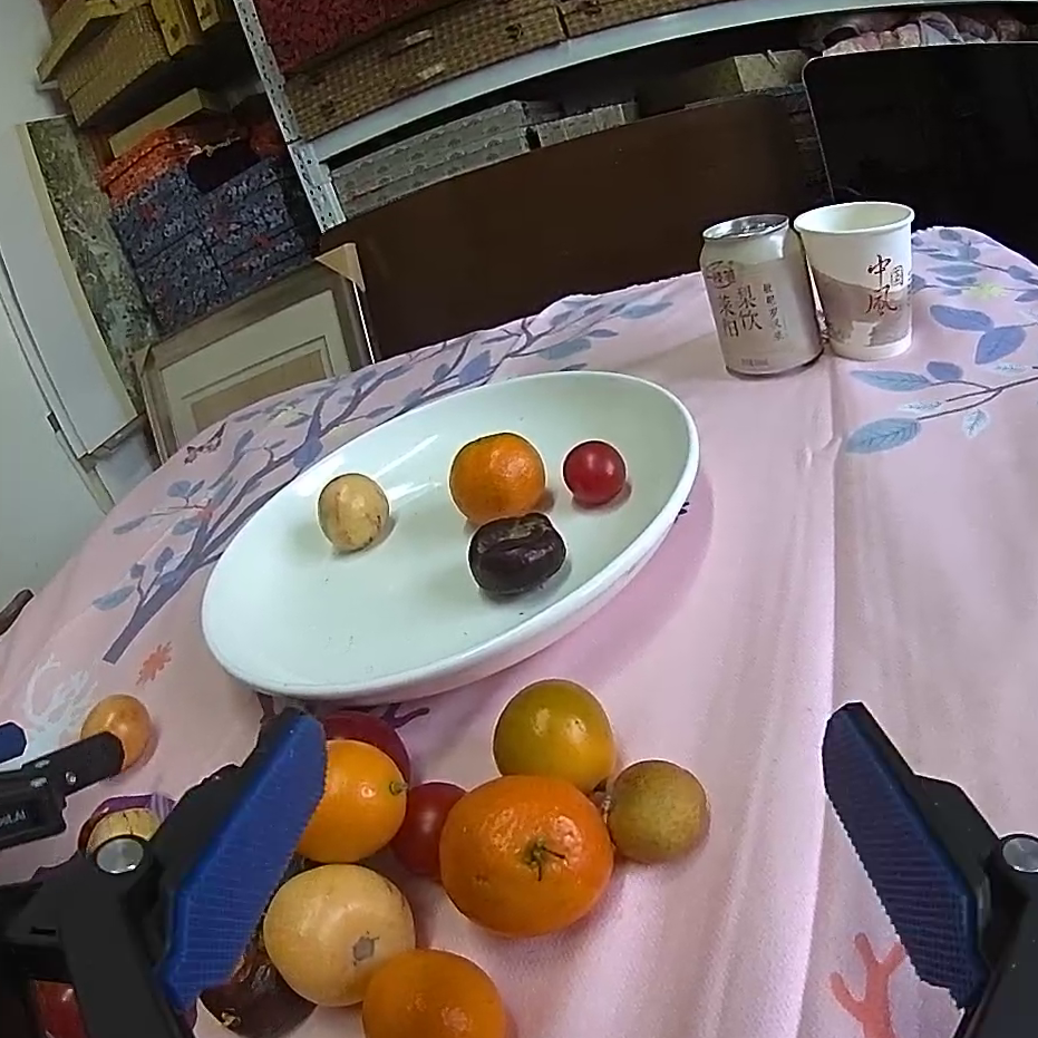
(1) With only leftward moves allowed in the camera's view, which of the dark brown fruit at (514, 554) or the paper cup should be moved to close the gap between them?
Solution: the paper cup
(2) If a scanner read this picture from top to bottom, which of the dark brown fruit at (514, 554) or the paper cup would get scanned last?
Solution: the dark brown fruit
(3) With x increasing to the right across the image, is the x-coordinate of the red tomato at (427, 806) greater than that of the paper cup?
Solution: no
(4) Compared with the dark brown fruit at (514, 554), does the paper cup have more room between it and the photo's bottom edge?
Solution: yes
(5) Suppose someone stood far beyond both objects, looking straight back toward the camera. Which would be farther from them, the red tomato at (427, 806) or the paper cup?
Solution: the red tomato
